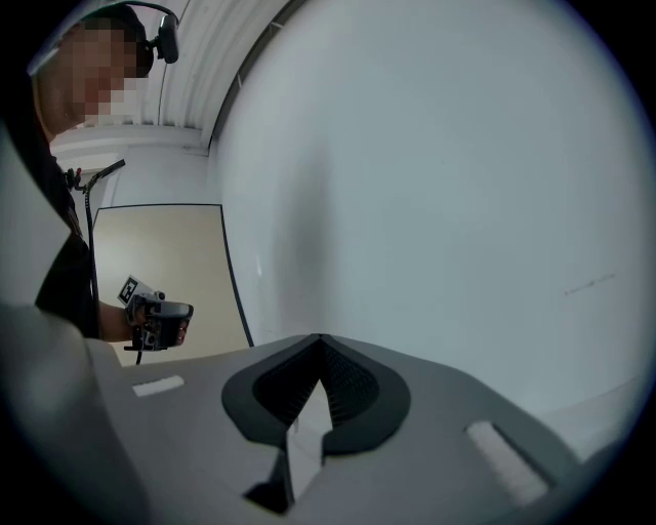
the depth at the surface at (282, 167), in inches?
16.5

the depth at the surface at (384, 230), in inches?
9.2

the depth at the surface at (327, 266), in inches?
13.0

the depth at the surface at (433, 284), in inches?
7.5

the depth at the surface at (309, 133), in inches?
12.9

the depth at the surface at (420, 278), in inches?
8.0

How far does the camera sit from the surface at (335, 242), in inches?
12.1

